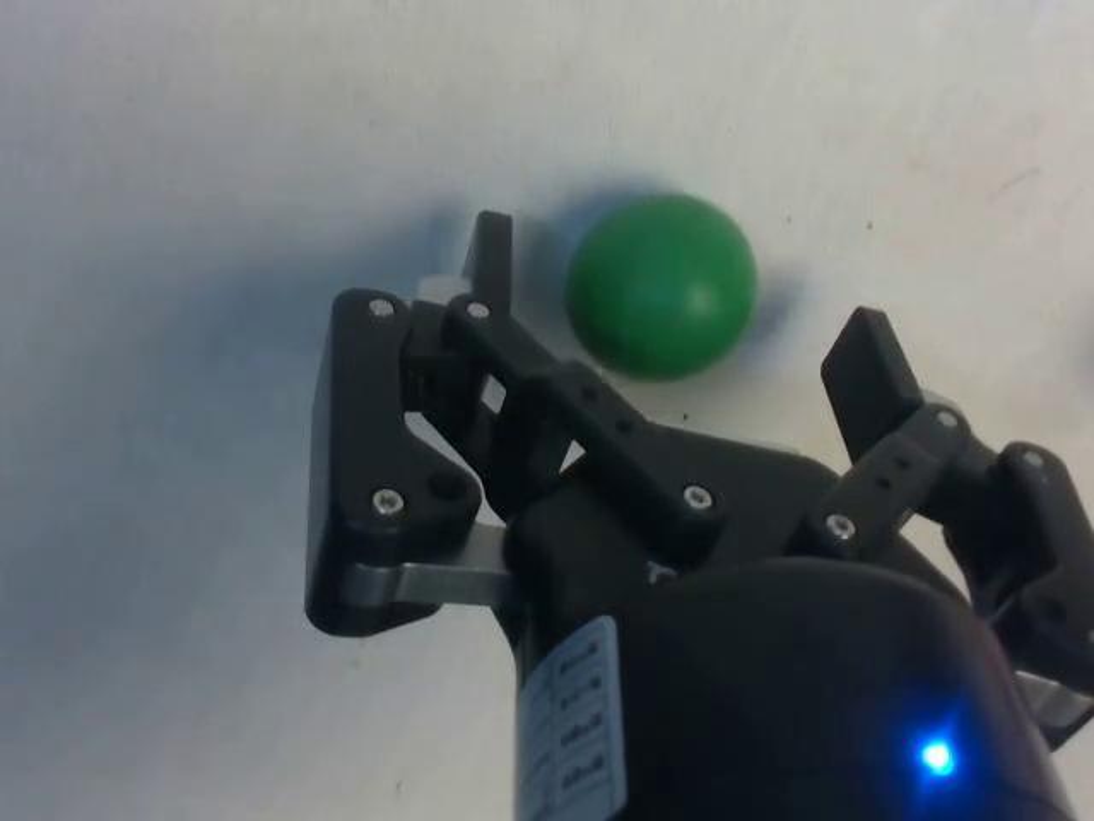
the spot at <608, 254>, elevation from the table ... 28 mm.
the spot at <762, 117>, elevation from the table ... 0 mm.
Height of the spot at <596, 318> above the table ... 33 mm.
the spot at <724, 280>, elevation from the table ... 37 mm.
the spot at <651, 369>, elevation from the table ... 39 mm.
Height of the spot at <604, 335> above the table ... 36 mm.
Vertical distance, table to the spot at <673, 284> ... 38 mm.
